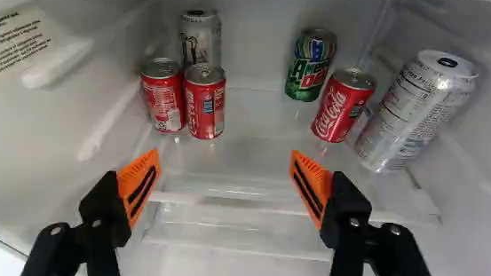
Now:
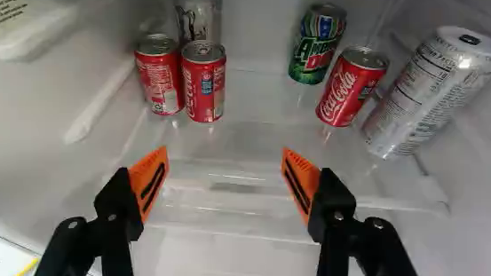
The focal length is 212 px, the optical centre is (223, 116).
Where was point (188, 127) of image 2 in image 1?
[190, 144]
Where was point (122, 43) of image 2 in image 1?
[129, 67]
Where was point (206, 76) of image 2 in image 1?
[207, 97]
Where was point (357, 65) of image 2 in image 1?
[347, 85]
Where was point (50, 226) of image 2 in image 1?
hidden
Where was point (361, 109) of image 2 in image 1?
[353, 126]
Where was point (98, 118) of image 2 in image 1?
[107, 137]
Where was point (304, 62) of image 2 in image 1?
[299, 81]
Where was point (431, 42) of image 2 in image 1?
[411, 65]
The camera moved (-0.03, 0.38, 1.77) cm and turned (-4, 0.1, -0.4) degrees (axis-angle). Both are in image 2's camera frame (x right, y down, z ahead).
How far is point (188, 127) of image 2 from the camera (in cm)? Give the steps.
Match in image 1: (190, 144)
Lens distortion: small
With the camera's turn undone = (190, 144) rotated by (4, -0.1, 0.4) degrees = (190, 129)
Shift in x = 190 - 188 = 2 px, too small to triangulate
Depth ≈ 37.6 cm
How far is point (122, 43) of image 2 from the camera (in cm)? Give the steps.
Match in image 1: (129, 67)
Lens distortion: small
With the camera's turn undone = (129, 67) rotated by (4, -0.1, 0.4) degrees = (127, 50)
Shift in y = 50 - 43 = 7 px, too small to triangulate
Depth ≈ 25.3 cm
